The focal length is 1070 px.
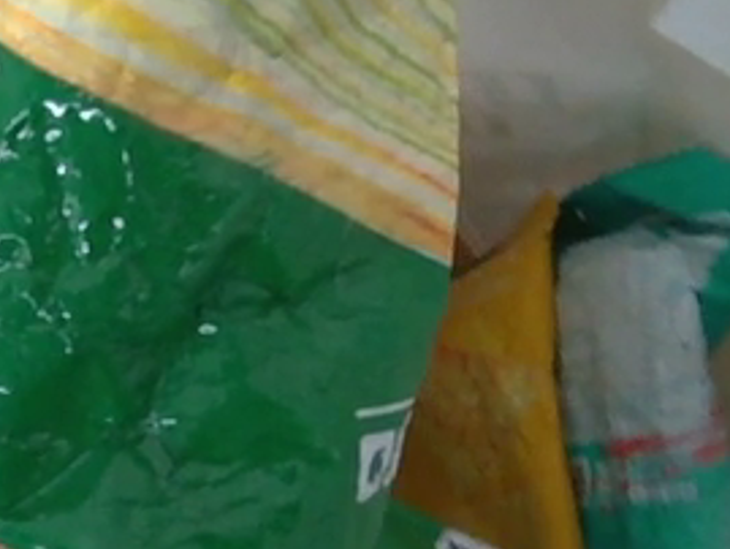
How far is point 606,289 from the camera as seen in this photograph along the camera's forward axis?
27.4cm

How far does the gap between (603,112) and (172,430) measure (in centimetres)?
23.2

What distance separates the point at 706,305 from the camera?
0.837ft

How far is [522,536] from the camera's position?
273mm

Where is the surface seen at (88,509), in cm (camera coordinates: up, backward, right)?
(-1.5, -6.4, -1.7)

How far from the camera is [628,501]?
0.817 ft

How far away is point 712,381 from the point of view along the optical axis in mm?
247

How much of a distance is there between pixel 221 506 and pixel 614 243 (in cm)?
22.7

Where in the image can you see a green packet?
[166, 376]

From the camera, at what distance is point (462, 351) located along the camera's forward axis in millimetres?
296

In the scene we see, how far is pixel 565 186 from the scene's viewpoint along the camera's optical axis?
310mm

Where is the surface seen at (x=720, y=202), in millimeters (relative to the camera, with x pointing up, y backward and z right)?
(15, -259, 77)

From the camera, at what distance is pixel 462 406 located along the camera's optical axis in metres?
0.294
